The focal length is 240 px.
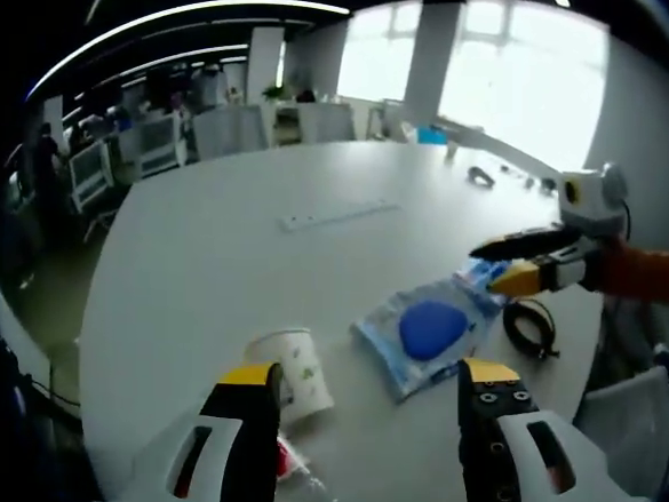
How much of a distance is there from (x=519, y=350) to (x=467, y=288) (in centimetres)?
13.5

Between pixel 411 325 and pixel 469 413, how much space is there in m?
0.23

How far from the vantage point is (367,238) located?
0.46 meters

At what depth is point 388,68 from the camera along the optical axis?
2.70 m

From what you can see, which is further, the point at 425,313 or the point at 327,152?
the point at 327,152

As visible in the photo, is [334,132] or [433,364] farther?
[334,132]

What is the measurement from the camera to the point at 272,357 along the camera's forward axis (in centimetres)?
19.8

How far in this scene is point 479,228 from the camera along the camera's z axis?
53.9cm

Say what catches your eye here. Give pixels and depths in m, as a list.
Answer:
- tipped paper cup (291, 371): 0.192 m

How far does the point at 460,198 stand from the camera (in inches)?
26.62

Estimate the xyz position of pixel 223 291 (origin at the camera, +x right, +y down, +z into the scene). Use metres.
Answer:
(-0.166, 0.057, 0.331)

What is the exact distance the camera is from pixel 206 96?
1.83 m

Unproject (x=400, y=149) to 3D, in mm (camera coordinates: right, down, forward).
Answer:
(312, -500, 1079)

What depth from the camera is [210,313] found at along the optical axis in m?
0.30

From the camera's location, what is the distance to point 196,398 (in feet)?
0.67

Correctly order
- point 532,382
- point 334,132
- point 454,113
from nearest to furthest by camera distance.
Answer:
point 532,382, point 334,132, point 454,113

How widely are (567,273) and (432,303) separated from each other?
19.7 cm

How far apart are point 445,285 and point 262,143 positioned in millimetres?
1364
